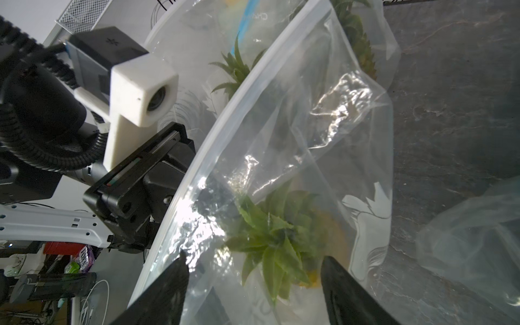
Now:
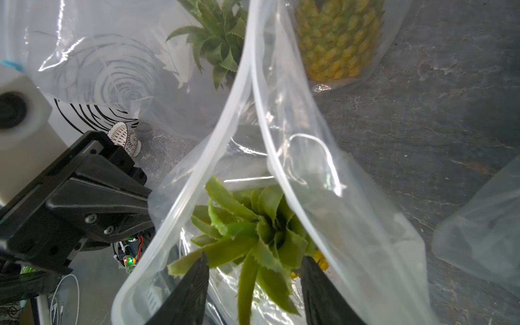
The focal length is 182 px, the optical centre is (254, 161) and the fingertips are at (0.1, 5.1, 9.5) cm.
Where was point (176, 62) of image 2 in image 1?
[215, 105]
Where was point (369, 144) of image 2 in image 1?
[372, 173]
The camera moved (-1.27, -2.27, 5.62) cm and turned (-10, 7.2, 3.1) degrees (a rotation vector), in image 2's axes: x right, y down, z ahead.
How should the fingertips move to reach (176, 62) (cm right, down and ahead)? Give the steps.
In image 1: (215, 105)
Lens distortion: small
Without the rotation = (215, 105) rotated by (10, -7.2, -3.1) degrees = (182, 68)
Disparity in x = 182 − 176 = 6 px, too small to triangulate
Depth by eye ≈ 20.0 cm
Right of the camera ≈ -8.6 cm
Down from the camera ≈ -10.1 cm
Offset = (right, down, depth) − fingertips = (-8.6, -10.1, 20.0) − (0.1, 5.1, 9.5) = (-8.7, -15.2, 10.5) cm
Would closing now pinch that exact spot? no
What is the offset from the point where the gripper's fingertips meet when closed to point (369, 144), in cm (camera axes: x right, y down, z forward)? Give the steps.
In image 1: (372, 173)
Lens distortion: small
Without the rotation = (372, 173) rotated by (10, -7.2, -3.1) degrees = (342, 136)
Disparity in x = 342 − 369 = -27 px
Pixels from centre = 342 − 254 = 88 px
Depth = (focal length × move right − pixels from centre × move ahead) ÷ disparity = (182 × (-1.27) − 88 × 5.62) ÷ (-27) = (-231.14 − 494.56) ÷ (-27) = -725.7 ÷ (-27) = 26.9 cm
Right of the camera ≈ 17.1 cm
Down from the camera ≈ -2.4 cm
Offset = (right, down, depth) − fingertips = (17.1, -2.4, 26.9) − (0.1, 5.1, 9.5) = (17.0, -7.5, 17.4) cm
Would closing now pinch that exact spot? no
